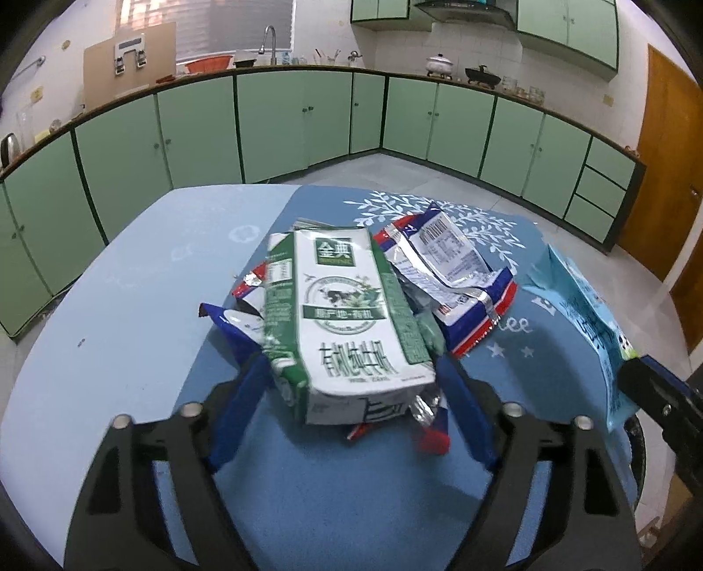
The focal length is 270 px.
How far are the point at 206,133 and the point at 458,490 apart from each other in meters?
1.571

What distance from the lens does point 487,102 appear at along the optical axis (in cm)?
142.7

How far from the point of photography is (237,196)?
1.025ft

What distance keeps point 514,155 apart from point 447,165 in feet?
1.922

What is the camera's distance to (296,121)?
4.791 ft

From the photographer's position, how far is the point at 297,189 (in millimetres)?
322

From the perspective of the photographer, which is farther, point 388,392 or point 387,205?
point 387,205

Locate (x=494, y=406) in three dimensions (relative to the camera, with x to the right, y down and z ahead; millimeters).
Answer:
(45, 38, 72)

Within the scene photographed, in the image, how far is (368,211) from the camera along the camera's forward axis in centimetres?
29.0

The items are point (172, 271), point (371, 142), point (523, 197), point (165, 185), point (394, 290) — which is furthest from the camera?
point (371, 142)

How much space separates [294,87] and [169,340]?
170.7 cm

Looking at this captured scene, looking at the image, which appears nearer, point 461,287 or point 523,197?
point 461,287

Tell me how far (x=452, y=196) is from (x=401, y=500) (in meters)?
1.809

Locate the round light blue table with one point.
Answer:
[110,316]

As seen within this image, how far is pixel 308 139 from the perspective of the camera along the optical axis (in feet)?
5.298

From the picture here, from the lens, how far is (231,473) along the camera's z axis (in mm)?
103

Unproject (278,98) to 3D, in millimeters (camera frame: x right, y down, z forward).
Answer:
(-445, -1123, 1264)

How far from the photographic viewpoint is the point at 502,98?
1332 millimetres
